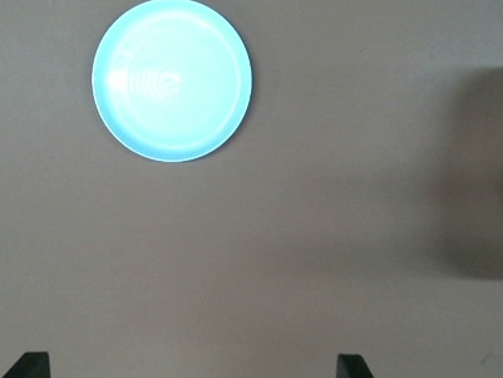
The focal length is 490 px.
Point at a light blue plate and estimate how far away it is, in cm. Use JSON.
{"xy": [171, 75], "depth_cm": 57.2}
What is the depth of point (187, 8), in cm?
55.4
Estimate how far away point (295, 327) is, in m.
0.623
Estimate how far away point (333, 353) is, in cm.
62.8
